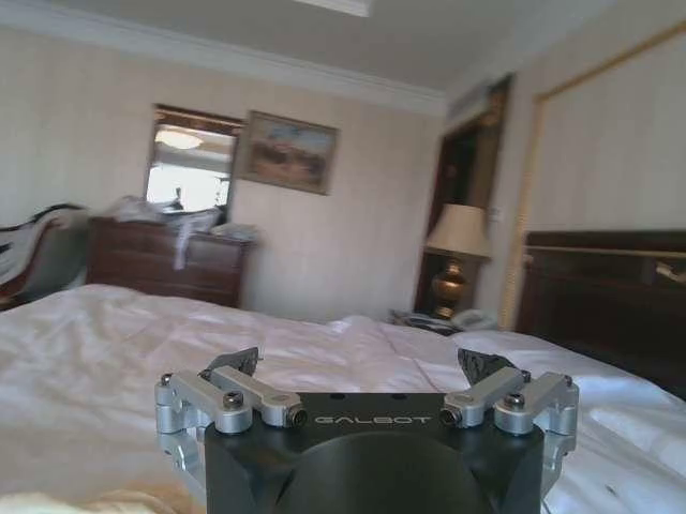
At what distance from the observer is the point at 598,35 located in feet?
6.58

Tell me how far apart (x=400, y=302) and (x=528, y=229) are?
1.84m

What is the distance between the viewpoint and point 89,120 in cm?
352.2

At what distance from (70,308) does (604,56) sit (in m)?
2.48

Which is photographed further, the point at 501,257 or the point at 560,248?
the point at 501,257

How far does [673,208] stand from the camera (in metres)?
1.48

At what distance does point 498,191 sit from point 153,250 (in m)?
2.52

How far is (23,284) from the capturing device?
9.282ft

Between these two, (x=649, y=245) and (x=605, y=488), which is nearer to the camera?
(x=605, y=488)

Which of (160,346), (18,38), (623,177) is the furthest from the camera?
(18,38)

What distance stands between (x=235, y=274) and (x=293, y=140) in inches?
52.71

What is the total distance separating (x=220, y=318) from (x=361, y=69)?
2.89m

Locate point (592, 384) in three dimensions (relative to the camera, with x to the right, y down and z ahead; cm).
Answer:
(80.2, 39.4, 130.9)

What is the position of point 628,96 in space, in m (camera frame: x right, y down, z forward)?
(1.237, -0.694, 1.763)

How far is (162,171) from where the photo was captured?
11.751ft

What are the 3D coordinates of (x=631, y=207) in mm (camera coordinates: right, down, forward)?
(1170, -210, 1651)

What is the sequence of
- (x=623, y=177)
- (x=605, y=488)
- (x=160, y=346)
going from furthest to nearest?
(x=623, y=177) → (x=160, y=346) → (x=605, y=488)

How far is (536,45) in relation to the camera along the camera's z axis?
2529 millimetres

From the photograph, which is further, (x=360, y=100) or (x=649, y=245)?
(x=360, y=100)

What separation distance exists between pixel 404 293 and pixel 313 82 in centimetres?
211.6

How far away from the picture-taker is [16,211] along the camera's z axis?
347.9 centimetres

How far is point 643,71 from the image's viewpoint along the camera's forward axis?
1.71m

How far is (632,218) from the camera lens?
1642 millimetres
